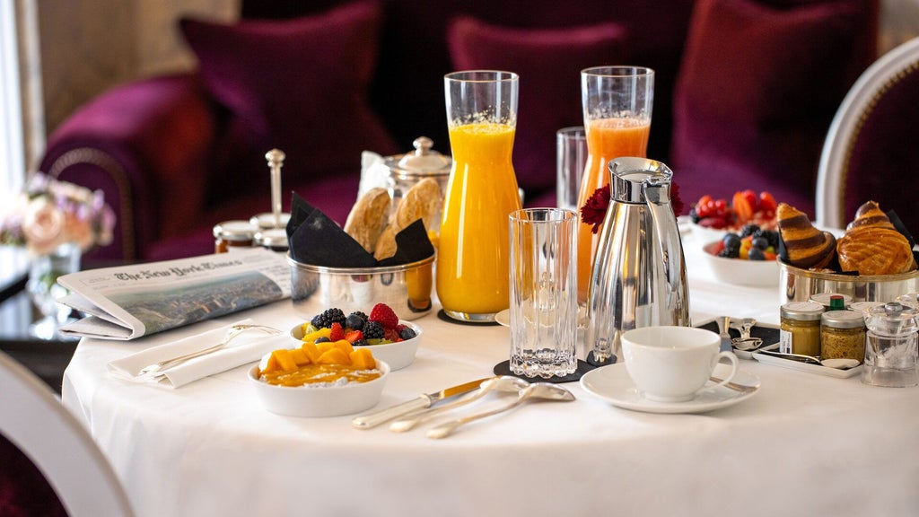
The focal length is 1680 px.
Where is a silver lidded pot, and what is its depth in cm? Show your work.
Position in the image: (636, 260)
Opposite edges: (614, 360), (649, 159)
Span in pixels = sqrt((649 - 614)^2 + (360 - 159)^2) = 204 px
Physical span: about 19.8 cm
Distance from the camera = focal length * physical span / span in pixels = 1680 * 19.8 / 204 = 163.1 cm
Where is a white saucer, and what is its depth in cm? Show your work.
Position in the image: (634, 400)
Opposite edges: (581, 385), (756, 393)
Span in pixels = sqrt((756 - 581)^2 + (393 - 385)^2) = 175 px
Physical span: about 16.1 cm
Distance from the camera = focal length * physical span / span in pixels = 1680 * 16.1 / 175 = 154.6 cm
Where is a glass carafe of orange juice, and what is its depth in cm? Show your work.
Position in the image: (477, 195)
Opposite edges: (471, 320), (485, 70)
Span in pixels = sqrt((485 - 471)^2 + (320 - 70)^2) = 250 px
Physical span: about 26.8 cm
Distance from the camera = focal length * physical span / span in pixels = 1680 * 26.8 / 250 = 180.1 cm
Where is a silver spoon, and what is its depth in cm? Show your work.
Position in the image: (521, 399)
Opposite edges: (427, 434), (564, 389)
Span in pixels = sqrt((564 - 427)^2 + (434 - 389)^2) = 144 px
Physical span: about 13.2 cm
Distance from the camera = focal length * physical span / span in pixels = 1680 * 13.2 / 144 = 154.0 cm
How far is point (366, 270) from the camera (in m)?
1.761
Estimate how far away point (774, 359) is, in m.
1.637
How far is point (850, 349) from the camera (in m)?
1.618
